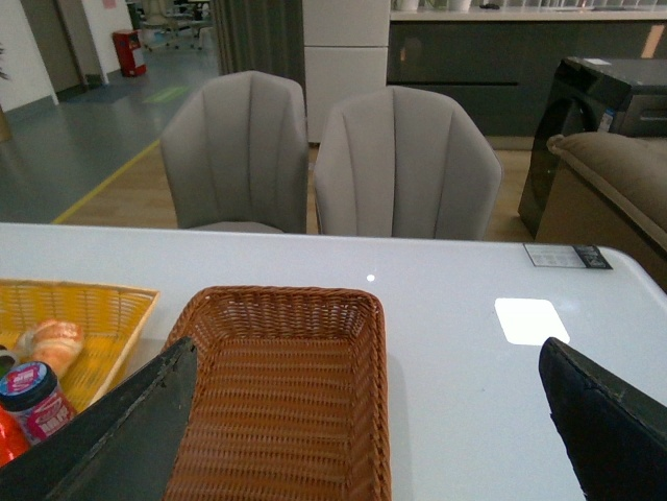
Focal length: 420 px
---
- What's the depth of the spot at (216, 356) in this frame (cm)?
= 53
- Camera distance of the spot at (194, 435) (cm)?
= 44
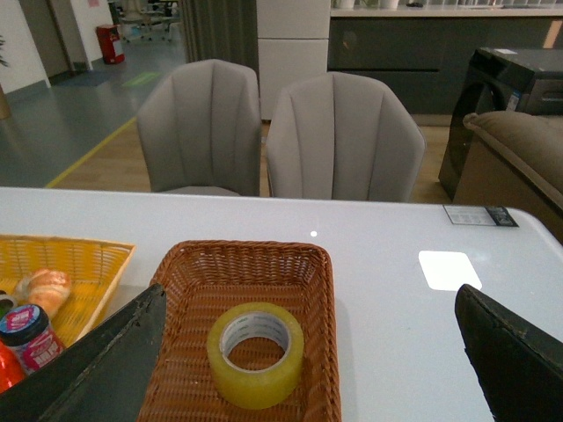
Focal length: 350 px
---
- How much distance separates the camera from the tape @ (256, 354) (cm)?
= 45
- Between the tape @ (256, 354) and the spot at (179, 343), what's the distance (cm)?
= 11
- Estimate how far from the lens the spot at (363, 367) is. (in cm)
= 45
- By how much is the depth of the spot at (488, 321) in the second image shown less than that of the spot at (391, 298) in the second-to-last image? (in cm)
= 56
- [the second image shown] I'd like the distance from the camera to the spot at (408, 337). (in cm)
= 49
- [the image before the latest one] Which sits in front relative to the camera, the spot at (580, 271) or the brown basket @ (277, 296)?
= brown basket @ (277, 296)
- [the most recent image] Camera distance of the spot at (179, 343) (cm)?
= 47
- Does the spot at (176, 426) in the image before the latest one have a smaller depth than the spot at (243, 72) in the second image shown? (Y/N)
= Y
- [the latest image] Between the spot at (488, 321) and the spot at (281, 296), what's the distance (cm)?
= 47
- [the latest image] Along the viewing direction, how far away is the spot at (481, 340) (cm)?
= 9
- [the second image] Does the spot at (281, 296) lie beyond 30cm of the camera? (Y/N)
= Y
